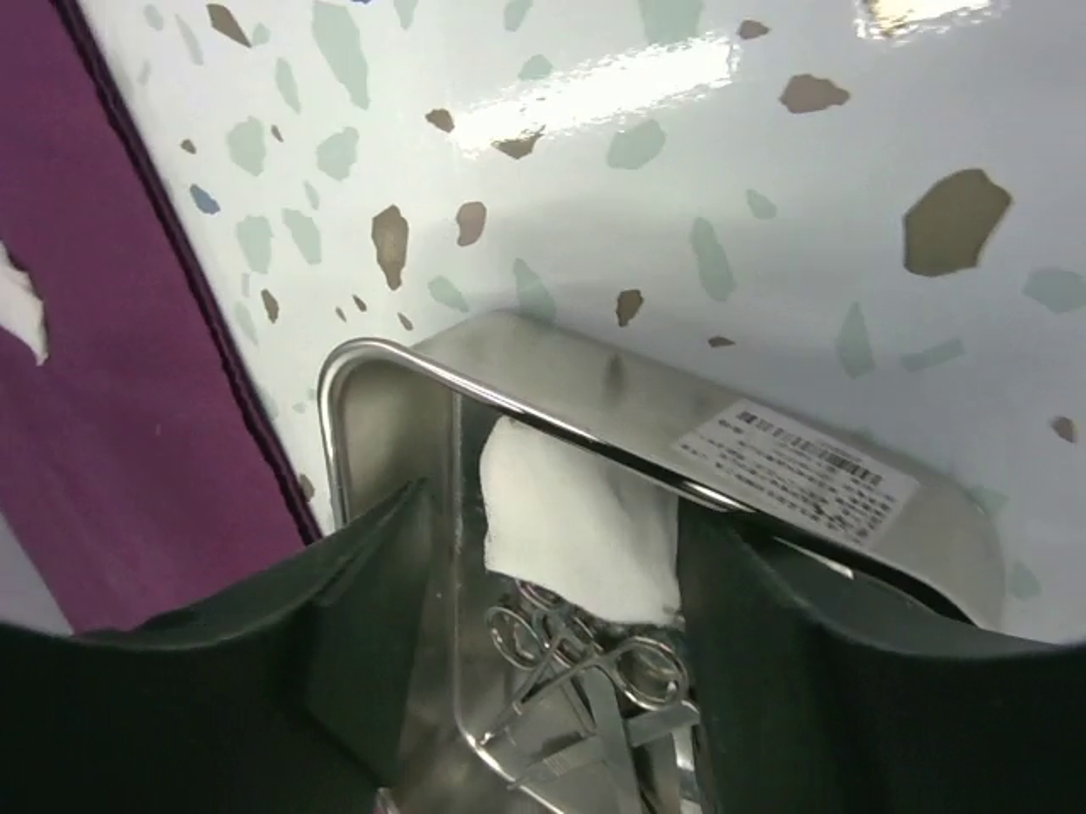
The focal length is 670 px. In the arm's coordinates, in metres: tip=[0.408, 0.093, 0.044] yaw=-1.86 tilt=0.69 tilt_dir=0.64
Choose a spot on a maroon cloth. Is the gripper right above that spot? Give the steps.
Maroon cloth: at (141, 492)
Going straight down, the gripper lands at: (579, 472)
Offset right in the image: about -0.321 m
Offset up in the image: about -0.141 m
Image right, in the arm's axes = (cos(yaw), sin(yaw)) = (cos(-1.86), sin(-1.86)) = (-0.285, -0.958)
Image up, in the arm's axes = (-sin(yaw), cos(yaw)) = (0.958, -0.285)
Move = offset right * image right + offset up * image up = -0.321 * (-0.285, -0.958) + (-0.141) * (0.958, -0.285) = (-0.044, 0.348) m
Goal = tip + move = (0.408, 0.093) + (-0.044, 0.348) = (0.364, 0.441) m
Distance to move = sqrt((-0.044)^2 + 0.348^2) = 0.351 m
Lined up (within 0.02 m)? 0.351 >= 0.02, so no
